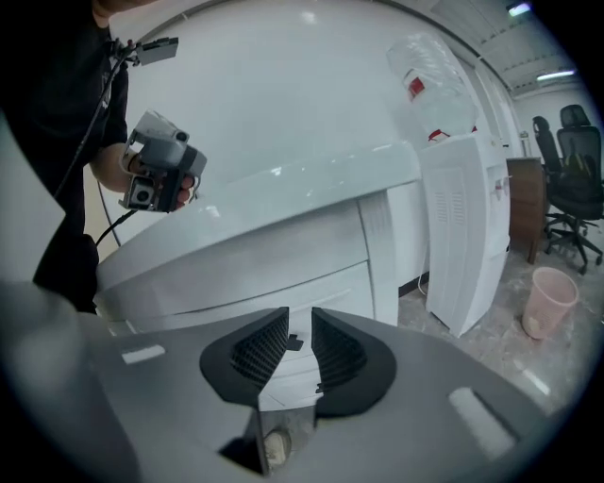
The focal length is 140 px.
Depth estimate for point [264, 123], please. (Unit: centimeters) 52.8 centimeters
How far from the camera would you say point [334, 143] is? (Unit: centimeters) 56.6 centimeters
Please determine whether point [397, 120] is closer to the camera than point [418, 274]. Answer yes or no. yes
